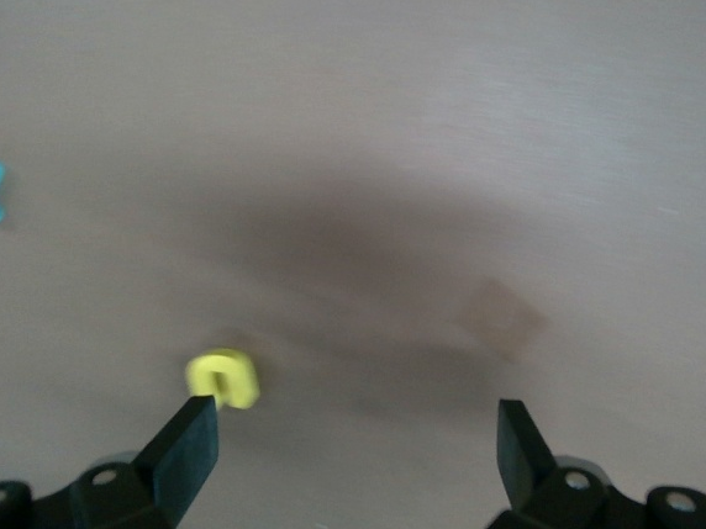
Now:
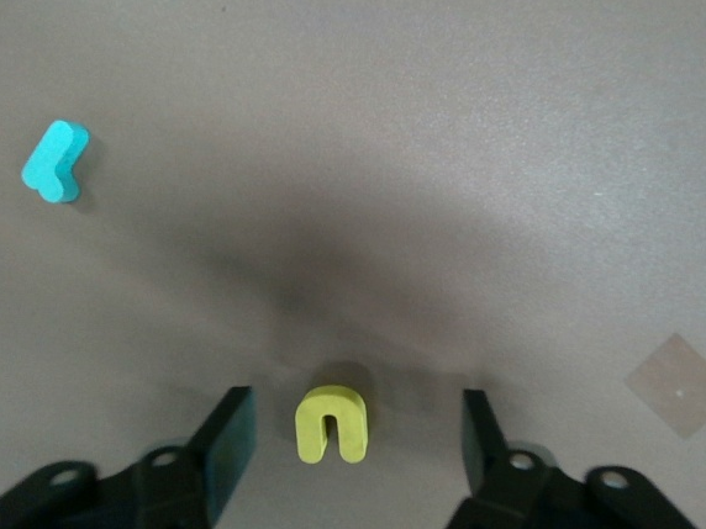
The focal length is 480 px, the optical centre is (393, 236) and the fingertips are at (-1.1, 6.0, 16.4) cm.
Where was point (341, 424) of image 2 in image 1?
[227, 378]
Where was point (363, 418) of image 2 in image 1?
[248, 372]
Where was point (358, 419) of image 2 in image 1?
[239, 372]
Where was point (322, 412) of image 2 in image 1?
[211, 369]
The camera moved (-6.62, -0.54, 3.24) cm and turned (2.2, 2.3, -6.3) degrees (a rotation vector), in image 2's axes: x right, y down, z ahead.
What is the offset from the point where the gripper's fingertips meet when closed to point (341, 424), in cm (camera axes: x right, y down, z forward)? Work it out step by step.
Match in image 1: (227, 378)
Lens distortion: small
With the camera's turn undone = (227, 378) rotated by (-2.2, -2.3, 6.3) degrees = (187, 380)
Disparity in x = 187 − 341 = -154 px
Pixels from centre = 187 − 393 = -206 px
Depth = (focal length × move right − pixels from centre × move ahead) ÷ disparity = (480 × (-6.62) − (-206) × 3.24) ÷ (-154) = (-3177.6 − (-667.44)) ÷ (-154) = -2510.16 ÷ (-154) = 16.3 cm
Right of the camera = (x − centre x) × depth ÷ focal length = (341 − 393) × 16.3 ÷ 480 = -1.8 cm
Down from the camera = (y − centre y) × depth ÷ focal length = (424 − 236) × 16.3 ÷ 480 = 6.4 cm
From the fingertips = (right, down, depth) − fingertips = (-1.8, 6.4, 16.3) − (-1.1, 6.0, 16.4) = (-0.7, 0.4, -0.1) cm
Is that point where the fingertips would close? yes
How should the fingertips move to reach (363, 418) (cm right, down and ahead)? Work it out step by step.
Match in image 1: (248, 372)
Lens distortion: small
With the camera's turn undone = (248, 372) rotated by (-2.2, -2.3, 6.3) degrees = (209, 376)
Disparity in x = 209 − 363 = -154 px
Pixels from centre = 209 − 393 = -184 px
Depth = (focal length × move right − pixels from centre × move ahead) ÷ disparity = (480 × (-6.62) − (-184) × 3.24) ÷ (-154) = (-3177.6 − (-596.16)) ÷ (-154) = -2581.44 ÷ (-154) = 16.8 cm
Right of the camera = (x − centre x) × depth ÷ focal length = (363 − 393) × 16.8 ÷ 480 = -1.1 cm
Down from the camera = (y − centre y) × depth ÷ focal length = (418 − 236) × 16.8 ÷ 480 = 6.4 cm
From the fingertips = (right, down, depth) − fingertips = (-1.1, 6.4, 16.8) − (-1.1, 6.0, 16.4) = (0.0, 0.4, 0.4) cm
Is that point where the fingertips would close? yes
